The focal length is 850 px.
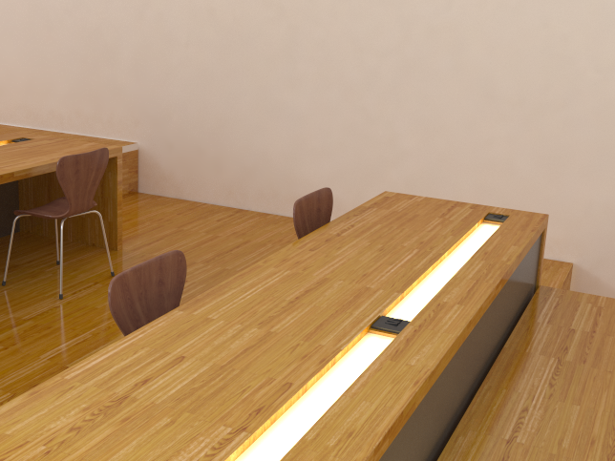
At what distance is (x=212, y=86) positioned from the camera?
5.87 meters

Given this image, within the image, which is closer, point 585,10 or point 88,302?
point 88,302

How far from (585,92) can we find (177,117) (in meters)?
2.80

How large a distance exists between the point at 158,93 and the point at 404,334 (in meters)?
4.20

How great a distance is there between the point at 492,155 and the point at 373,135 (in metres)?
0.77

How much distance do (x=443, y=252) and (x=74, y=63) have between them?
4163 millimetres

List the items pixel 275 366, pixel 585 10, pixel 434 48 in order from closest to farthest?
pixel 275 366 → pixel 585 10 → pixel 434 48

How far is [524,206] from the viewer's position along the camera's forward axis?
5175 mm

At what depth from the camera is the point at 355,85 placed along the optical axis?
17.9 ft

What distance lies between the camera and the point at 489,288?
271 centimetres

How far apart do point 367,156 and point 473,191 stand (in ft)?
2.39

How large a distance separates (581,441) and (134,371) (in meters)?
1.29

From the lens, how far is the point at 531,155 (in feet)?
16.7

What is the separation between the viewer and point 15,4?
21.0 feet

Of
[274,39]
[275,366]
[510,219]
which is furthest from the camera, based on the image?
[274,39]

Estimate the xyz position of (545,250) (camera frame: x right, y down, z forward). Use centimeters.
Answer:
(146, 12, 519)

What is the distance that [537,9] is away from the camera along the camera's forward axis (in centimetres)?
488

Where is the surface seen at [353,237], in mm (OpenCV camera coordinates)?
(175, 25, 3208)

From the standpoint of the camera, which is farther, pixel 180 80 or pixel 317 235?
pixel 180 80

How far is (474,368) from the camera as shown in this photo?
2.67m

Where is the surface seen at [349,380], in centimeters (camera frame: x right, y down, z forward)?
(10, 36, 206)

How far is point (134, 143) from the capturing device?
6187mm

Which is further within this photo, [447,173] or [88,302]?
[447,173]
